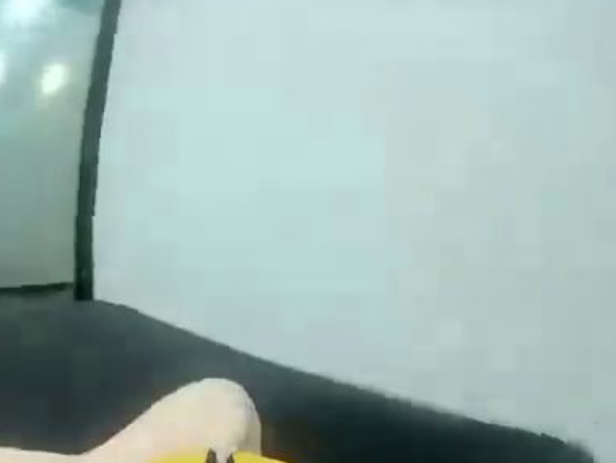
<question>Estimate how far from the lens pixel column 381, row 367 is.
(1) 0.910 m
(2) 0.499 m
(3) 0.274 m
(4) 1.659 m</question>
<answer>(2)</answer>
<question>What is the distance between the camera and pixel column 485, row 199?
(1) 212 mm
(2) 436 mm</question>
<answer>(2)</answer>
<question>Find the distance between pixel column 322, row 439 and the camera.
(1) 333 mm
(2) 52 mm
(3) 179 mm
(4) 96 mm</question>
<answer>(1)</answer>
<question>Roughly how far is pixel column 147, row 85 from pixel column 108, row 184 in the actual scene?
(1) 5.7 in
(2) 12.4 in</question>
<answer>(2)</answer>
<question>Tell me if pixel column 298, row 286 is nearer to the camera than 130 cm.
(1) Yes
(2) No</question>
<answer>(1)</answer>
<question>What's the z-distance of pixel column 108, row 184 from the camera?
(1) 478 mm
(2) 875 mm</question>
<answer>(2)</answer>
